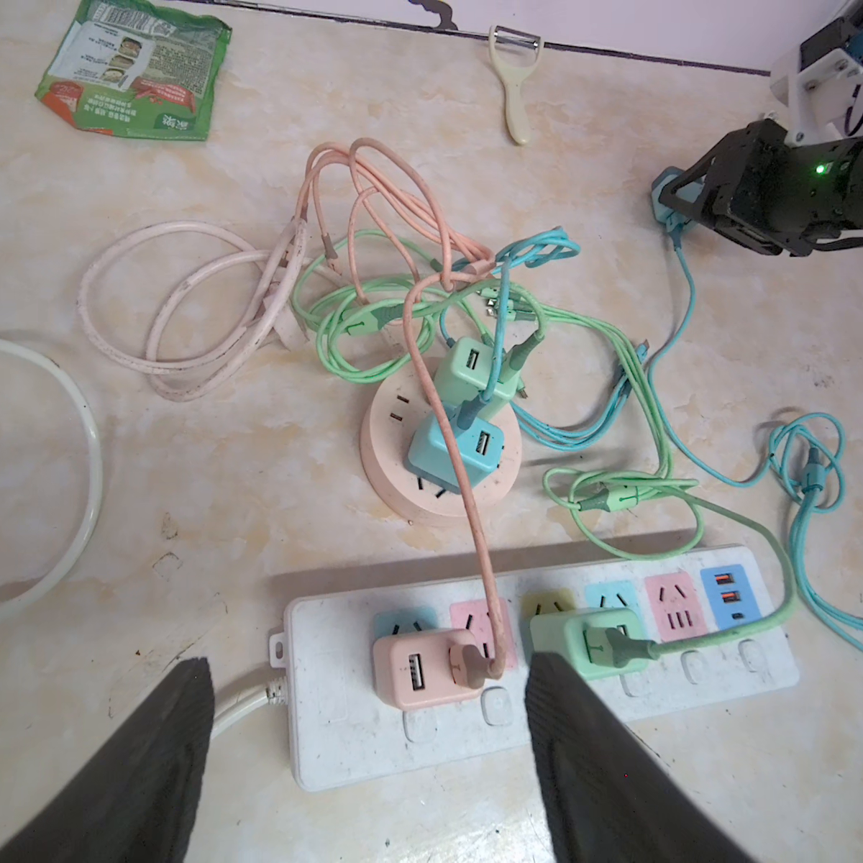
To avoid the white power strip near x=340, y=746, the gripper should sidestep right.
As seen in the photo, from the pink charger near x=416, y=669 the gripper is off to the left.
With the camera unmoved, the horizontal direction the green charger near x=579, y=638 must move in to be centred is left.
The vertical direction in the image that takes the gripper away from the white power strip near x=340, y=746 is up.
